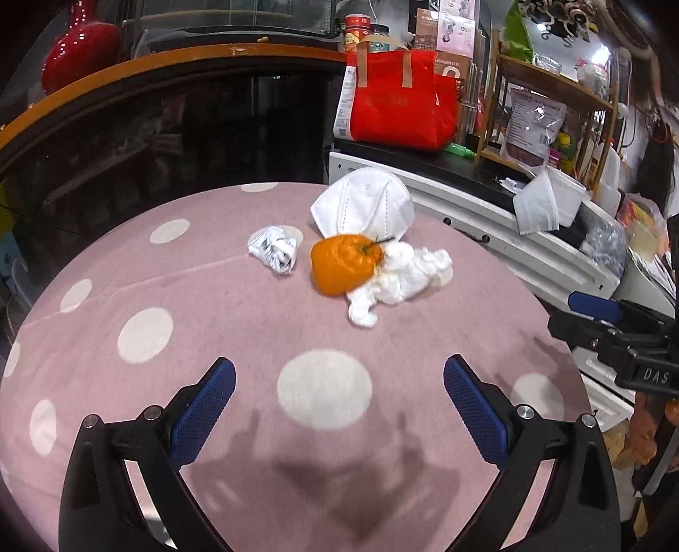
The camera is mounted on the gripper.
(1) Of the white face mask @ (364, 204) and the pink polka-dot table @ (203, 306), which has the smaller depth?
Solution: the pink polka-dot table
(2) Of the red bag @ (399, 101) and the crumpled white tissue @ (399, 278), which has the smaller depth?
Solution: the crumpled white tissue
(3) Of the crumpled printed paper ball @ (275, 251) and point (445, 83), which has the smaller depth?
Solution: the crumpled printed paper ball @ (275, 251)
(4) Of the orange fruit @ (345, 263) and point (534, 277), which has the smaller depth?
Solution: the orange fruit @ (345, 263)
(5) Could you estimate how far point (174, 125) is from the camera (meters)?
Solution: 0.965 m
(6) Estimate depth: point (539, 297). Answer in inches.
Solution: 18.3 in
